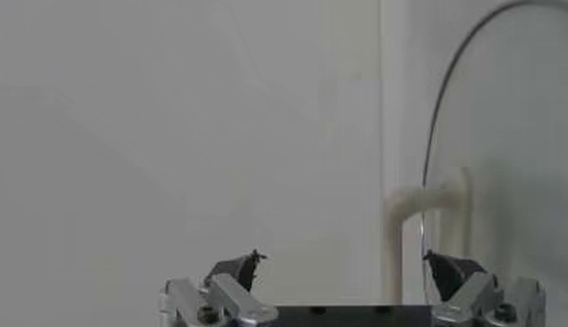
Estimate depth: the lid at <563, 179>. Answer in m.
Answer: 0.191
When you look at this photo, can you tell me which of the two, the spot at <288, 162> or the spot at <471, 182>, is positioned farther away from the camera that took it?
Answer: spot at <288, 162>
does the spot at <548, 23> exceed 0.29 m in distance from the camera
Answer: No.
